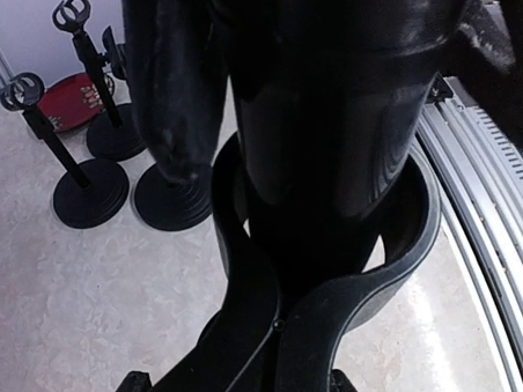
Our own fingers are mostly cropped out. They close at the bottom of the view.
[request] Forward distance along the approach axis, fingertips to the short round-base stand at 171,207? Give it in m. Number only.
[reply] 0.378
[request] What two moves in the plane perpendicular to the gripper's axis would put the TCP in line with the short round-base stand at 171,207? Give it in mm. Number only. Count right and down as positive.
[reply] -72, 155
